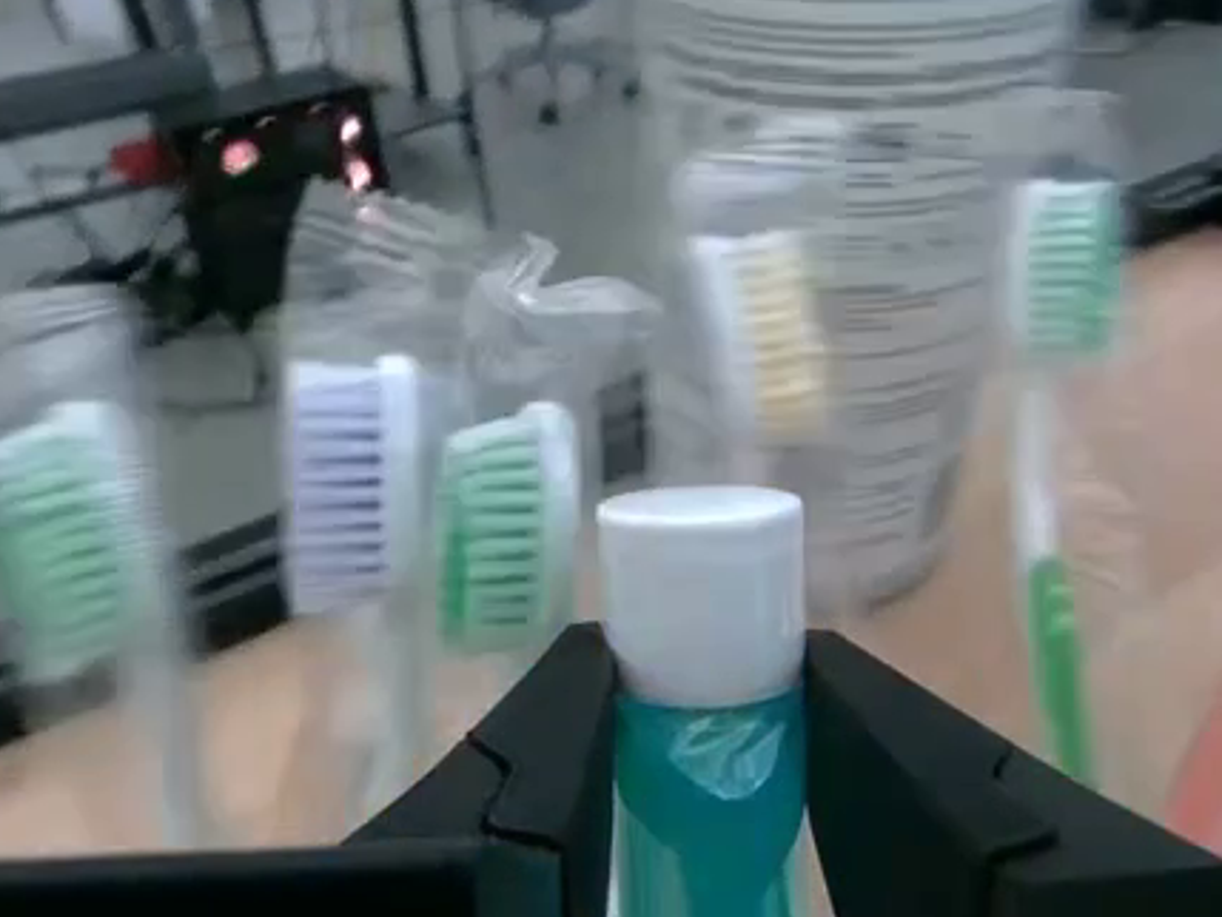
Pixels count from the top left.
I'd like to know the width of the green brush located at (508, 511). -> 1.5 cm.
Give the true size of the green brush located at (508, 511) along its longest axis. -> 2.7 cm.
